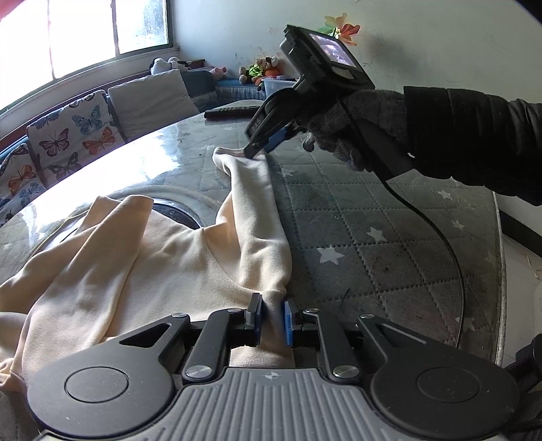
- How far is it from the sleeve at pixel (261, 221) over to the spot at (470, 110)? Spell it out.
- twenty-two centimetres
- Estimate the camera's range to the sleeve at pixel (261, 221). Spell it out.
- twenty-one centimetres
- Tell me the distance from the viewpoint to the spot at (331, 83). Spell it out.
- twenty centimetres
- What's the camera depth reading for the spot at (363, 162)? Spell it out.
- twenty-four centimetres
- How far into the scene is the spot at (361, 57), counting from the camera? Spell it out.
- one hundred nineteen centimetres
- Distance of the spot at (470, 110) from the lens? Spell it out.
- fifteen centimetres
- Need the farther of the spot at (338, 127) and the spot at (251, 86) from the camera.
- the spot at (251, 86)
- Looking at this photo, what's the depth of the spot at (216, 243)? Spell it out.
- twenty-one centimetres
